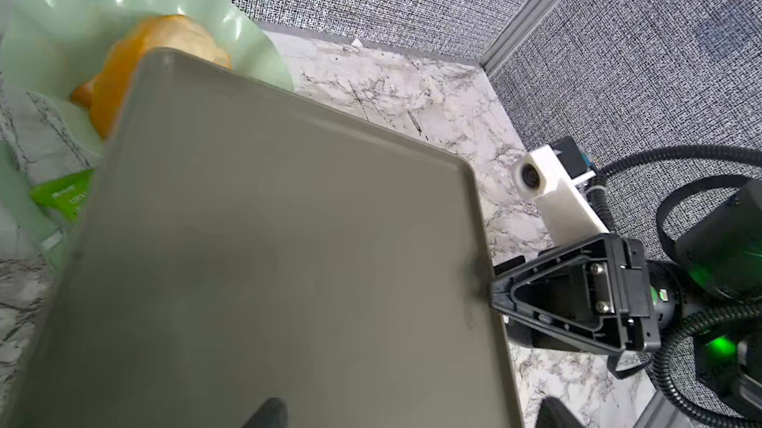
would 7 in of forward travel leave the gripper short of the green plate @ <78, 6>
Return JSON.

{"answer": true}

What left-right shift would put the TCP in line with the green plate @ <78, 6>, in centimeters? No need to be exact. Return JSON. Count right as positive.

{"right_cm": -29}

